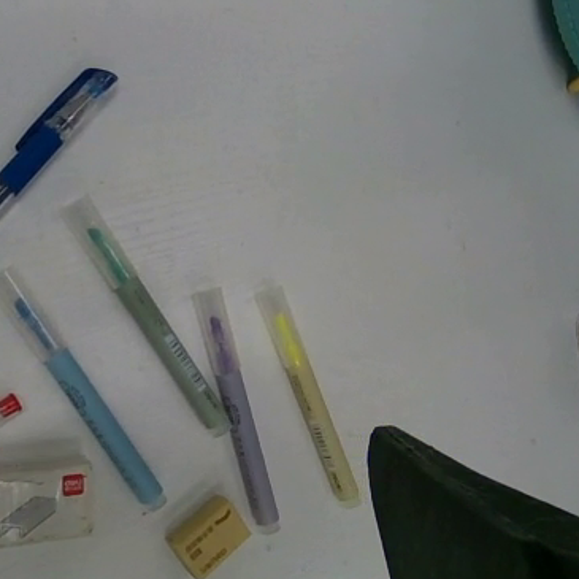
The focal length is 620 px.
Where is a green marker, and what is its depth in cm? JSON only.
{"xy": [151, 314], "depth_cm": 26.2}
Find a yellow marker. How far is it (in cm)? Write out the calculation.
Location: (310, 395)
Opposite edges: (266, 287), (349, 504)
Apparent size = sqrt((349 - 266)**2 + (504 - 287)**2) = 232 px
Actual size ~ 12.0 cm
Distance from the camera = focal length * actual size / apparent size = 620 * 12.0 / 232 = 32.1 cm
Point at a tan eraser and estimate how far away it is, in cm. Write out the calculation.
Location: (207, 532)
Opposite edges: (179, 559), (237, 512)
Apparent size = sqrt((237 - 179)**2 + (559 - 512)**2) = 75 px
Actual size ~ 3.3 cm
Distance from the camera = focal length * actual size / apparent size = 620 * 3.3 / 75 = 27.3 cm
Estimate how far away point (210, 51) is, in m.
0.28
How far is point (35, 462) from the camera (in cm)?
24.9
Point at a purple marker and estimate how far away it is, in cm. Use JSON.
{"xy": [233, 406], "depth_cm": 28.4}
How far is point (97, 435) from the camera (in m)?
0.26
